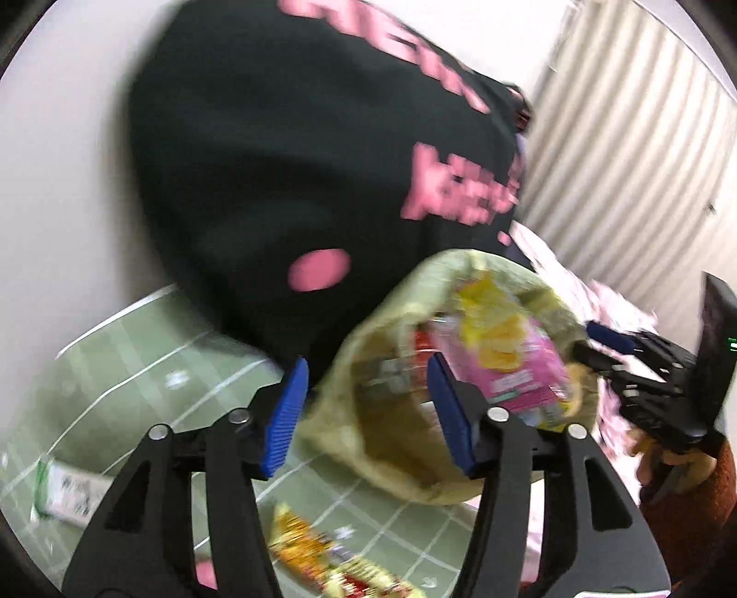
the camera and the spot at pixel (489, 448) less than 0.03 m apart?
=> no
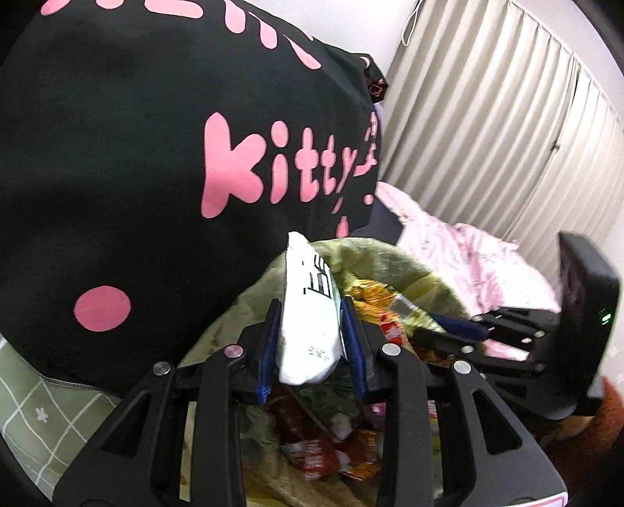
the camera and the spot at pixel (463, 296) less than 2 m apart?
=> yes
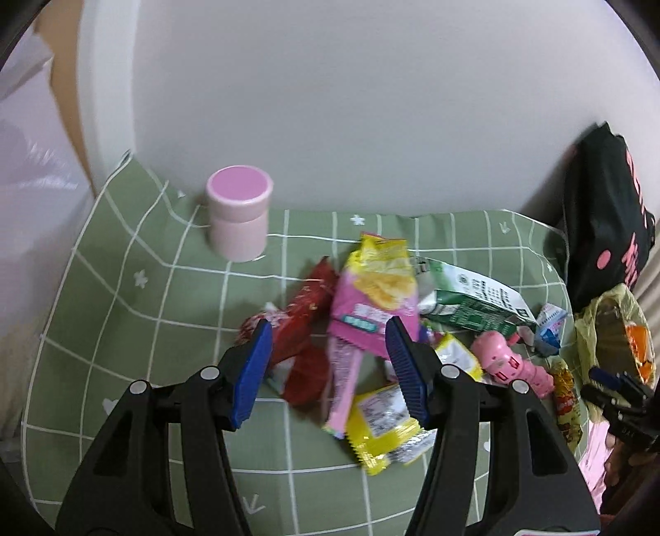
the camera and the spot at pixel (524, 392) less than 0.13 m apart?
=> yes
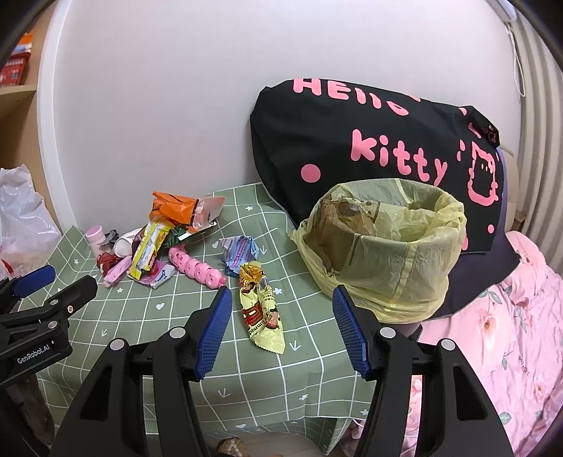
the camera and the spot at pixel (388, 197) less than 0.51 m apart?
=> yes
